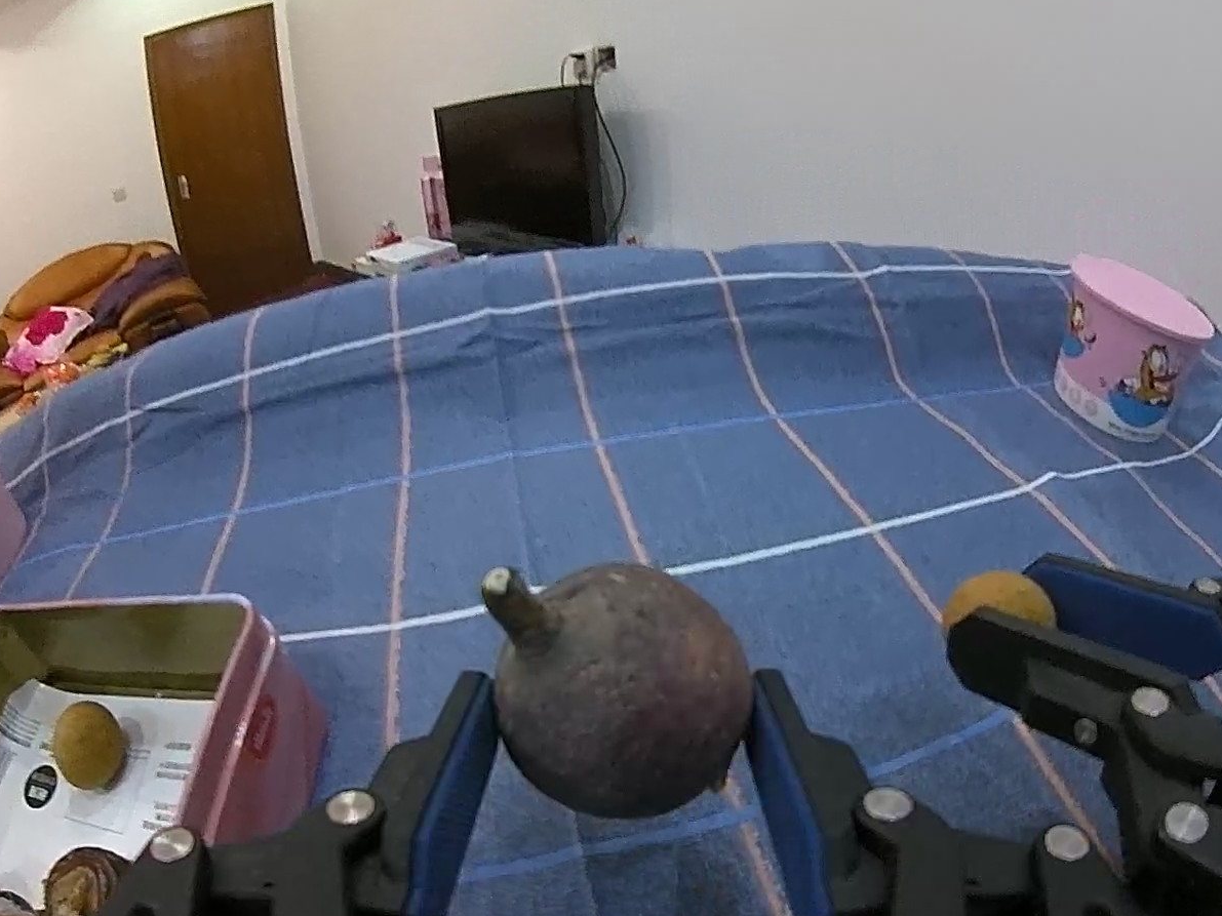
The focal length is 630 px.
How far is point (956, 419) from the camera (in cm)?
29.2
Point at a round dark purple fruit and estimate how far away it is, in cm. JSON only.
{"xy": [623, 684], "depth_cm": 9.5}
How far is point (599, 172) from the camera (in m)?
1.36
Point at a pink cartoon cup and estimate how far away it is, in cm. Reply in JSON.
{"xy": [1136, 336], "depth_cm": 24.3}
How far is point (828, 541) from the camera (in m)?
0.22
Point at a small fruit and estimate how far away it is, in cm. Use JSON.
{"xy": [1004, 592], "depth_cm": 11.7}
